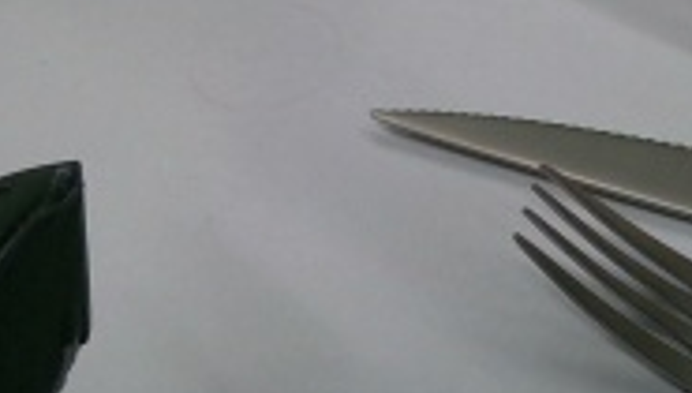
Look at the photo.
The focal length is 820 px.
Tell me the distance from the viewpoint to the point at (177, 84). In cm, please.

About 20.1 cm

Estimate the distance between the camera and the point at (13, 233). In cm, please.

About 7.5 cm

Does the camera see the point at (50, 189) at a greater distance than the point at (611, 248)? (Y/N)

N

i need the depth for the point at (304, 31)
In cm, please.

About 20.7 cm

What is the distance between the camera and the point at (13, 76) in cm?

About 21.0 cm

I need to know: is the point at (600, 76) over 8 cm from the camera? (Y/N)

Y

In three-dimensional space, how far apart are the point at (13, 76) and the point at (13, 233) in cm?

About 15.1 cm

